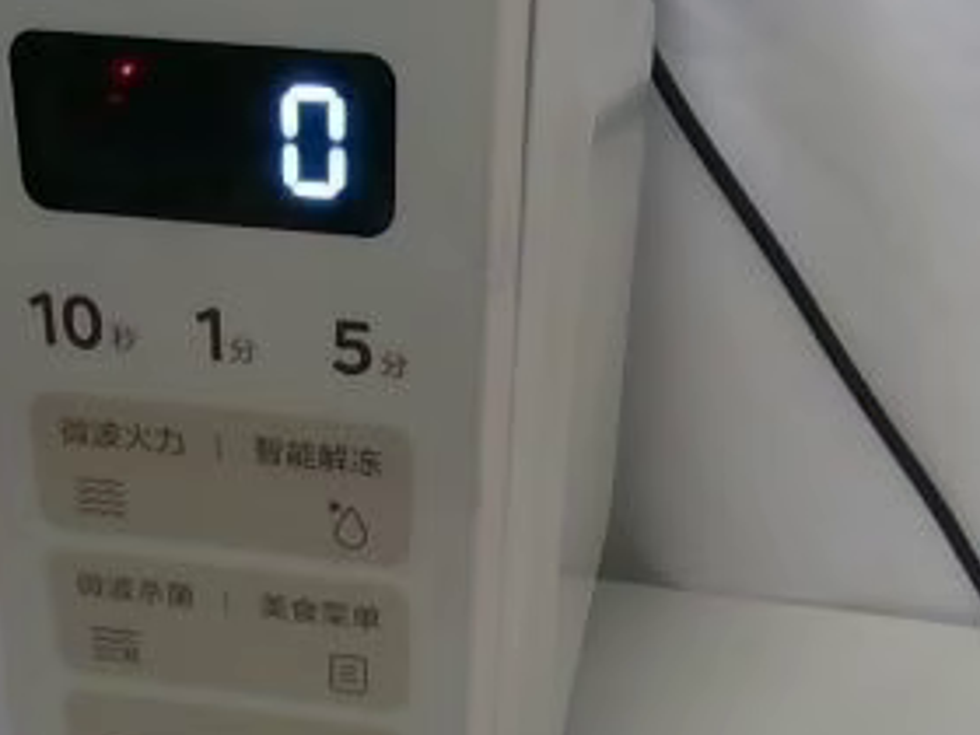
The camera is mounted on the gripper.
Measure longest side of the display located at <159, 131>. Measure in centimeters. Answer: That's around 5.2 centimetres.
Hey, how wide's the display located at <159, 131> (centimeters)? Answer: Probably around 2.3 centimetres.
